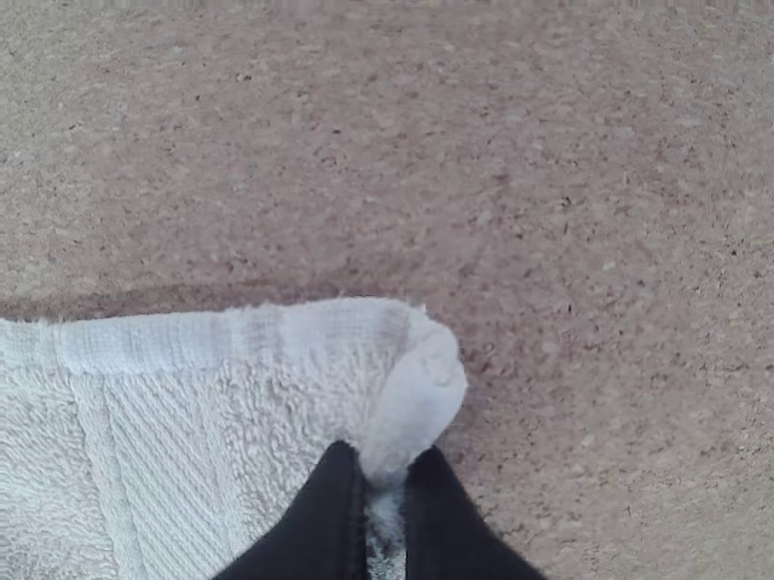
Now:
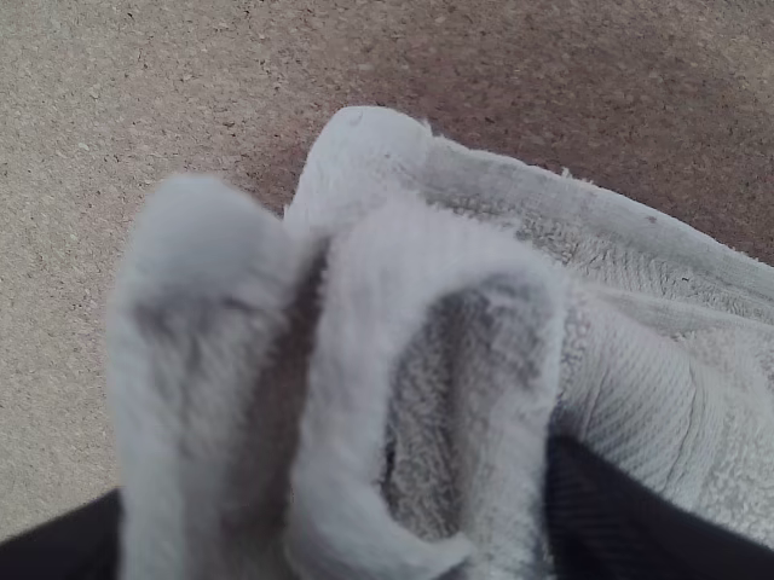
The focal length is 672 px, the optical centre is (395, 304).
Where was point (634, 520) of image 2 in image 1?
on the gripper
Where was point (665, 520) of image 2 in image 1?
on the gripper
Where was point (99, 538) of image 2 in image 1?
on the gripper
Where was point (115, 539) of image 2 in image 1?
on the gripper
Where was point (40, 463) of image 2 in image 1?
out of view
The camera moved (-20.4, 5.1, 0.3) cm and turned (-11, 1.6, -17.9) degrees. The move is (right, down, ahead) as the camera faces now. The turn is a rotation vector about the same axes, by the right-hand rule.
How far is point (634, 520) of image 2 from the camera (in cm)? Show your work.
In image 1: it moves with the camera, so can't triangulate
Estimated depth ≈ 7.5 cm
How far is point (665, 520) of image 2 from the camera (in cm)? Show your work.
In image 1: it moves with the camera, so can't triangulate
Estimated depth ≈ 6.8 cm
